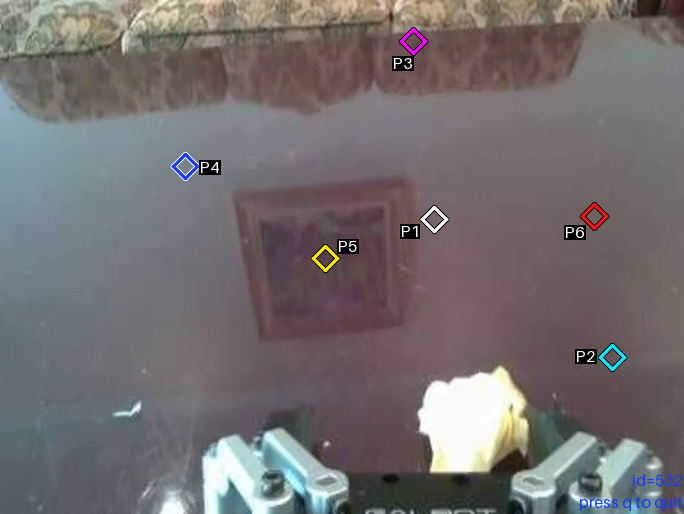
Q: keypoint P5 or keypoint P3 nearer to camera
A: The closer one is keypoint P5.
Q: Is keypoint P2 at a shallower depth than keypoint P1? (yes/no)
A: yes
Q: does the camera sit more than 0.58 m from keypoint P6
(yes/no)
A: no
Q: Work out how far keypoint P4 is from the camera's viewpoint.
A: About 0.471 m.
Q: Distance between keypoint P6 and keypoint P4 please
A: Somewhere around 0.369 m.
